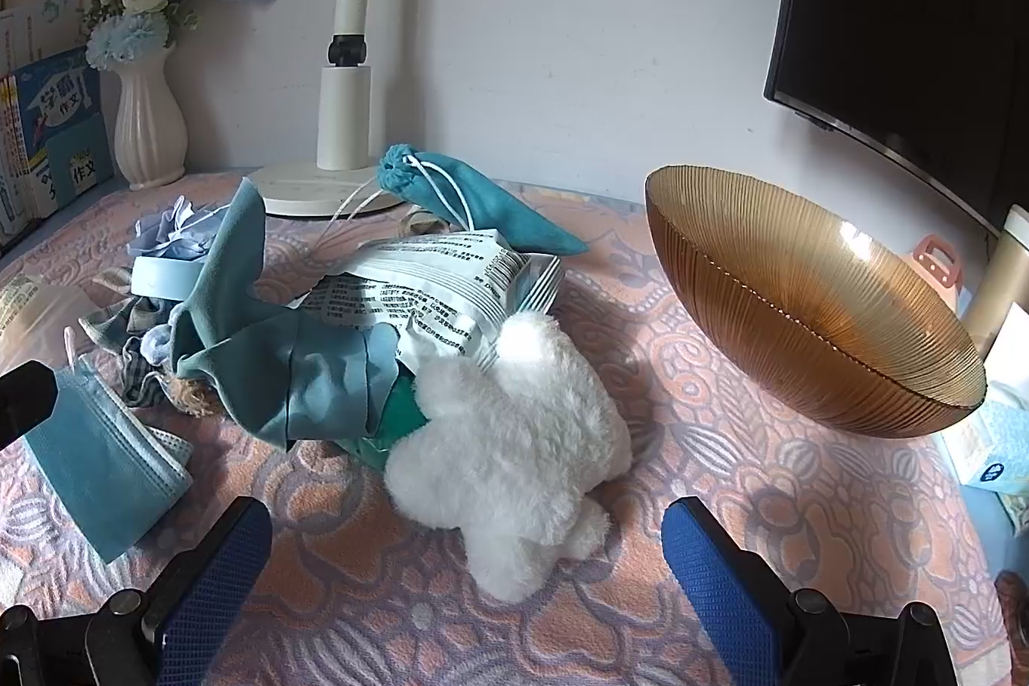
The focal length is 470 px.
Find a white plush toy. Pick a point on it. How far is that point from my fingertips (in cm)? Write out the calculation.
Where the fingertips would meet: pixel (467, 495), depth: about 12.9 cm
White plush toy: pixel (511, 444), depth: about 13.5 cm
Forward = object depth - fingertip depth = 13.5 - 12.9 = 0.6 cm
Right of the fingertips: about 1.3 cm
Down from the fingertips: about -1.4 cm
Total distance = sqrt(forward^2 + right^2 + down^2) = sqrt(0.6^2 + 1.3^2 + (-1.4)^2) = 2.0 cm
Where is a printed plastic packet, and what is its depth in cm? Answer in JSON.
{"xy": [443, 293], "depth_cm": 17.9}
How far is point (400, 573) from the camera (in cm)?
14.7
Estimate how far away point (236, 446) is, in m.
0.179
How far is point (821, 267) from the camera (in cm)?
30.8
